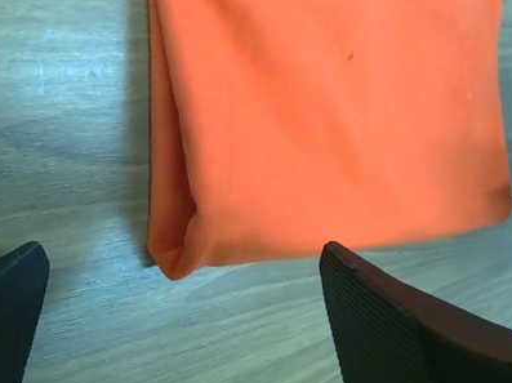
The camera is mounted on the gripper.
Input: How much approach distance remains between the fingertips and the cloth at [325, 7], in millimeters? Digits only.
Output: 113
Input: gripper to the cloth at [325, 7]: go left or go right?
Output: right
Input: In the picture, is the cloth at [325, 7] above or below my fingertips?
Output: above
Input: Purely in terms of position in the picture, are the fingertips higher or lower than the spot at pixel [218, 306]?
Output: higher
